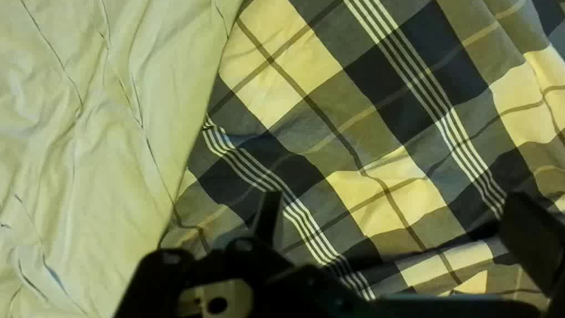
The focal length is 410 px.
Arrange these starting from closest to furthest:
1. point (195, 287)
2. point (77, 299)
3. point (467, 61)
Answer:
point (195, 287) → point (467, 61) → point (77, 299)

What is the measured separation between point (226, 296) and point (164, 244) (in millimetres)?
674

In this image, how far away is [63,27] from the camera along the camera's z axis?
24.56 inches

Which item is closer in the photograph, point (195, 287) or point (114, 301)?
point (195, 287)

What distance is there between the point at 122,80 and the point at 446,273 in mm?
645

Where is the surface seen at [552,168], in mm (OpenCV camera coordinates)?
(481, 17, 691)

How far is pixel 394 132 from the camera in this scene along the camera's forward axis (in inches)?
24.66

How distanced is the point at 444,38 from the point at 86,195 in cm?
64.1

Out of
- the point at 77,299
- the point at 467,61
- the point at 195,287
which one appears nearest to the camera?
the point at 195,287

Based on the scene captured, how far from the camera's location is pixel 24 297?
79.7cm

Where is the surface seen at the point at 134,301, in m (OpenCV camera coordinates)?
(-0.033, 0.032, 0.094)

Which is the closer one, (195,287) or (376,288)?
(195,287)

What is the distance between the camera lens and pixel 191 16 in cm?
63.0

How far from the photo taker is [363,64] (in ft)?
1.940

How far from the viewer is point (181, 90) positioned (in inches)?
26.53

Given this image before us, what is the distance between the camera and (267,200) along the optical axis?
14.5cm

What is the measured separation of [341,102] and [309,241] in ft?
0.857

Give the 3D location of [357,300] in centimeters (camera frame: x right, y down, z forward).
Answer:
(1.6, 3.0, 8.5)

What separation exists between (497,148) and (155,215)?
615 mm

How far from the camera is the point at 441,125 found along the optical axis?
61.7cm

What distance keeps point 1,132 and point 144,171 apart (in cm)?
21.6

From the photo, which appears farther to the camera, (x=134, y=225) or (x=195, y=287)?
(x=134, y=225)

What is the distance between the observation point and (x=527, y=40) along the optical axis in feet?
1.862
